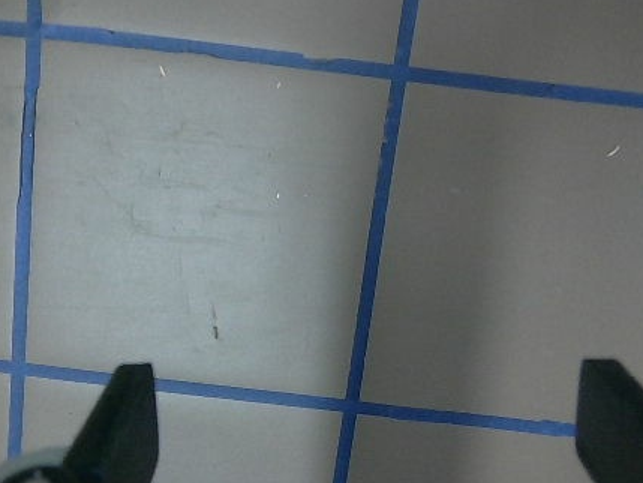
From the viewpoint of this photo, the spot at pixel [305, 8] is 44 cm away.
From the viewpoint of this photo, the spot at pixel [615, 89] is 45 cm away.
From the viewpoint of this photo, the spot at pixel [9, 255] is 48 cm away.
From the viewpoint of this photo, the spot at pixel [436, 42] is 45 cm away.
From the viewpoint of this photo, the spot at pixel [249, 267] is 48 cm away.
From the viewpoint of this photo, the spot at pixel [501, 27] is 44 cm away.
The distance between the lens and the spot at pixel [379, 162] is 47 cm.
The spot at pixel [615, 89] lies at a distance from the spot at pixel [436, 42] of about 12 cm.
